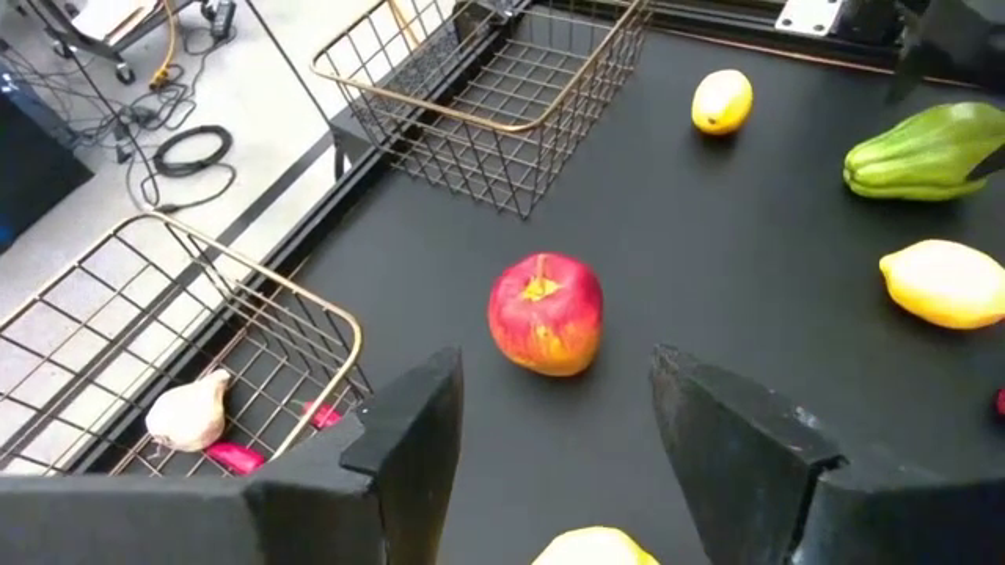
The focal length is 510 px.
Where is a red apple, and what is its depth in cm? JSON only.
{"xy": [545, 314], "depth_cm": 30.6}
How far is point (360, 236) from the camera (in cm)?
47.2
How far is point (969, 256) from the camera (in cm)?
32.4
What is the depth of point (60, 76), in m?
2.440
